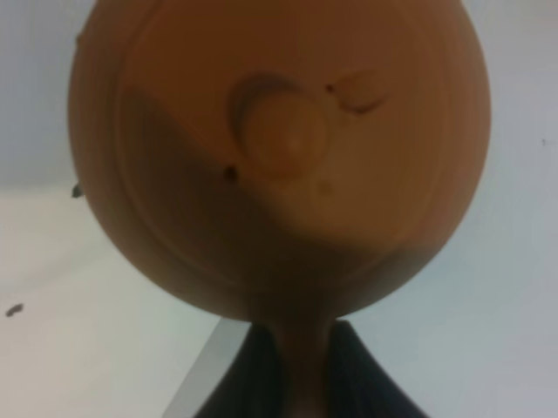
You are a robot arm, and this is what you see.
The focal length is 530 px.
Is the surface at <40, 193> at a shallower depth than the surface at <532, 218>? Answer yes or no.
yes

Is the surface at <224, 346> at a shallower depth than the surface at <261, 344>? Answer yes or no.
no

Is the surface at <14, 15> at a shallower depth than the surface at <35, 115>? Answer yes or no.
yes

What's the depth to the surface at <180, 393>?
about 496 mm

